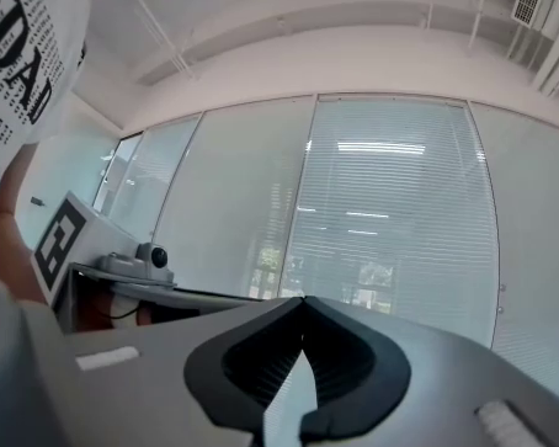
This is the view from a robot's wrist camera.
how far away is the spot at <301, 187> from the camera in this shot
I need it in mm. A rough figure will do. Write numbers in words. One thousand forty-seven millimetres
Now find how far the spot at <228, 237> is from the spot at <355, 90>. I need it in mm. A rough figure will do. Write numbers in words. One thousand three hundred twenty-seven millimetres
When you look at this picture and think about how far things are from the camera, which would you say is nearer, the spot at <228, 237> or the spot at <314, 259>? The spot at <314, 259>
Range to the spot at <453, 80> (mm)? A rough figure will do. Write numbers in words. Seven hundred eighty-nine millimetres
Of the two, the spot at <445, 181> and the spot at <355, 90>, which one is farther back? The spot at <355, 90>
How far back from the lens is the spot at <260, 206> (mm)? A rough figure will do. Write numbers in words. One thousand one hundred nine millimetres
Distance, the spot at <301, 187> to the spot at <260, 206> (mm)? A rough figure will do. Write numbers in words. Two hundred sixty-six millimetres
